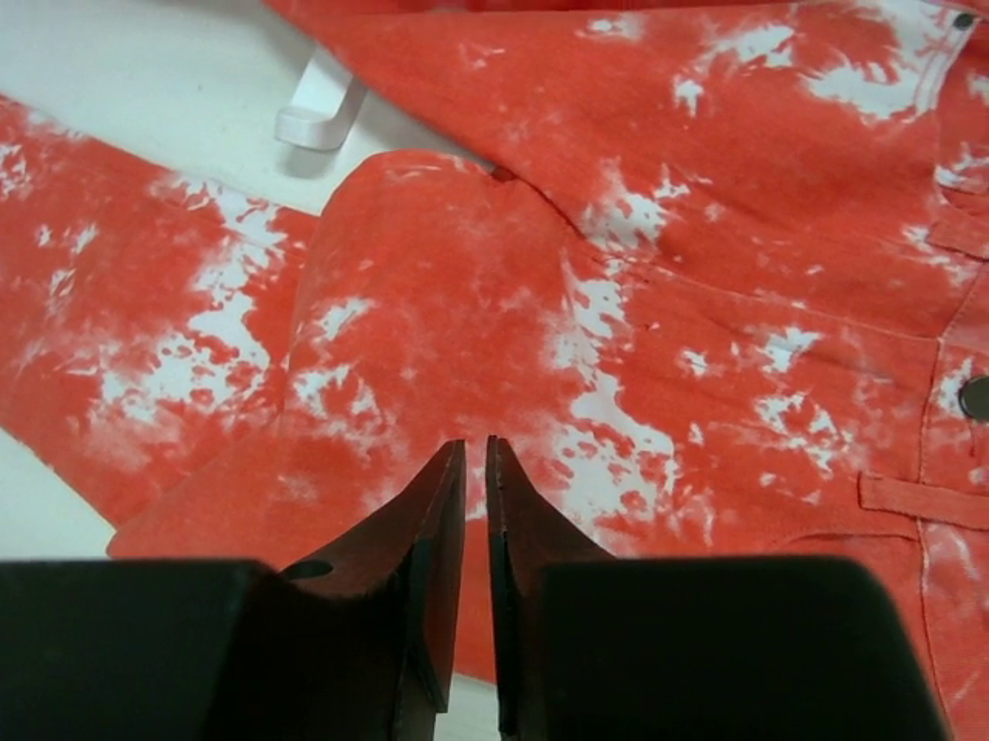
> Left or right: where is the trousers at 618,278 relative to the jaws?
right
> Does the TCP fall short of the trousers at 618,278 after 17 centimeters along its heading?
nope
